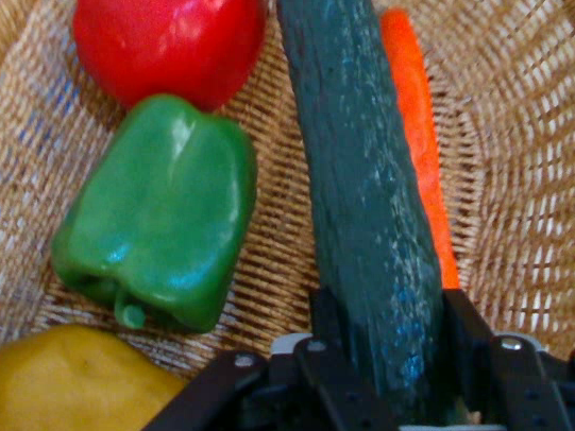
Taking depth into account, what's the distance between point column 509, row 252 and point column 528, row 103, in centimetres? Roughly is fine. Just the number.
7
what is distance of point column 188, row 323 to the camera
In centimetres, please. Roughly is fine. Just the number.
23
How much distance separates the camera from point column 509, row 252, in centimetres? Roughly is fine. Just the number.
28
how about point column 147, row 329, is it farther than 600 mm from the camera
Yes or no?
No
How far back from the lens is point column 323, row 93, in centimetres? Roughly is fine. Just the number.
18
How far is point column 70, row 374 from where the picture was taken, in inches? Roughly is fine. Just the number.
8
